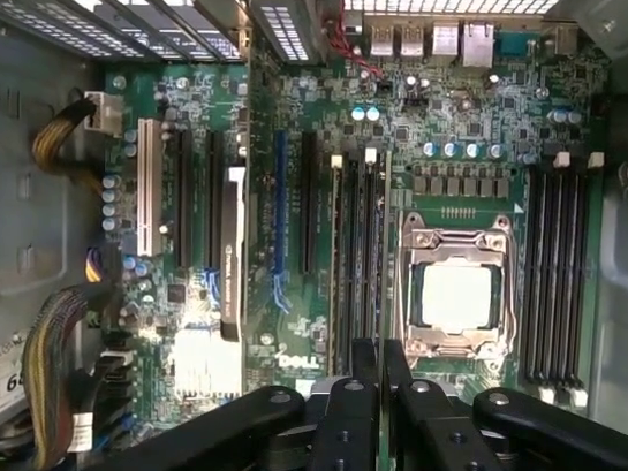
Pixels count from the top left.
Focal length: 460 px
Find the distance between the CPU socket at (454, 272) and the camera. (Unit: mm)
The depth is 286 mm.
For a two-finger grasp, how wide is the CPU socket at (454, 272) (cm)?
I'd estimate 7 cm.
